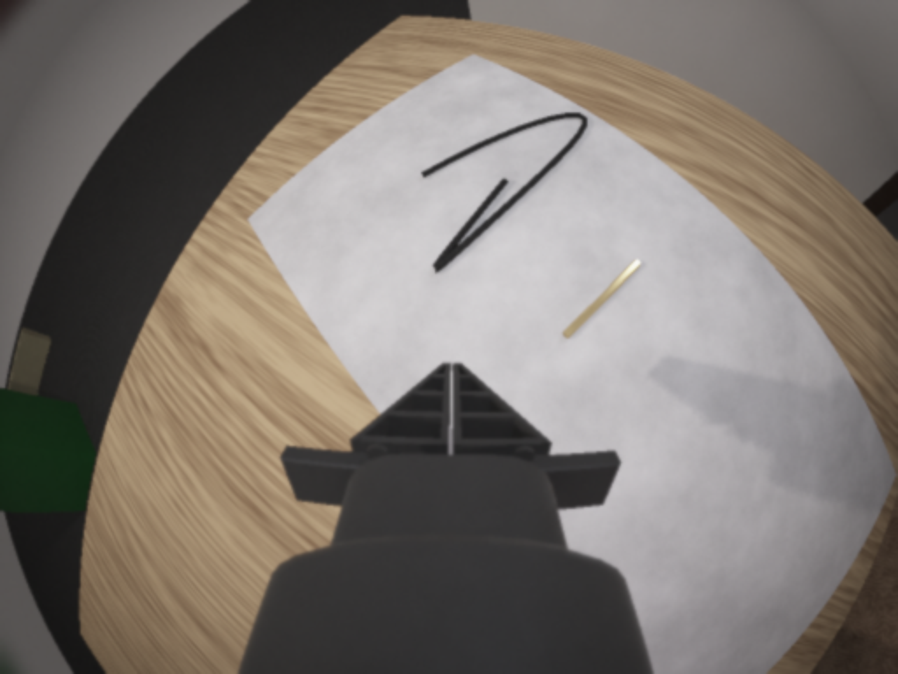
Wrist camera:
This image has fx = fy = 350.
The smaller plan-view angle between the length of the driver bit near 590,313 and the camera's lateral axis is 40 deg.
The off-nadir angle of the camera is 17 deg.
